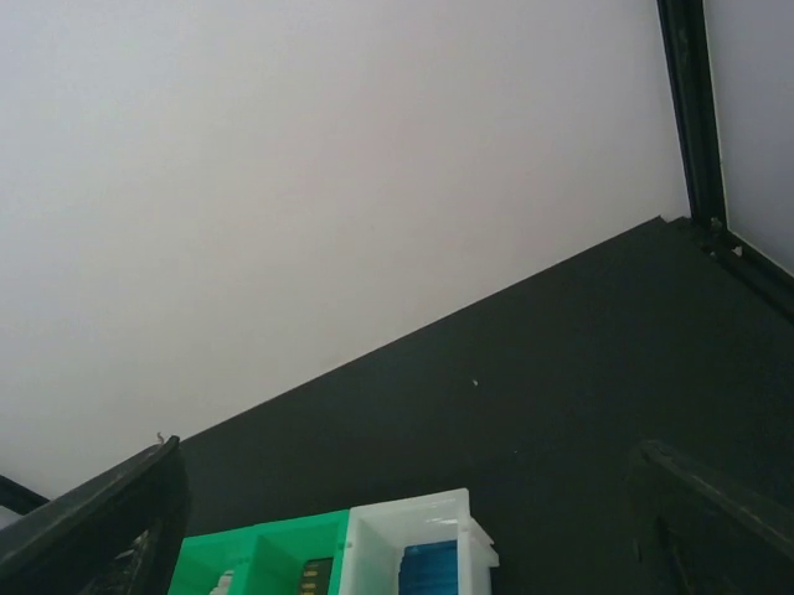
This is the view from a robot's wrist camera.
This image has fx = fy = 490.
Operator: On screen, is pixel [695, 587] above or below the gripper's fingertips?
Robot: Pixel [695, 587] appears below the gripper's fingertips in the picture.
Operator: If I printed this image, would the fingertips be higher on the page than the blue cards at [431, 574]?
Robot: Yes.
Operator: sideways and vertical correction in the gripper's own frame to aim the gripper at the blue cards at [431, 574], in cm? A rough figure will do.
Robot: Move 3 centimeters right and 35 centimeters down.
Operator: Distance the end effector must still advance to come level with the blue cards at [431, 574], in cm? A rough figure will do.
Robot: 22 centimeters in the pointing direction.
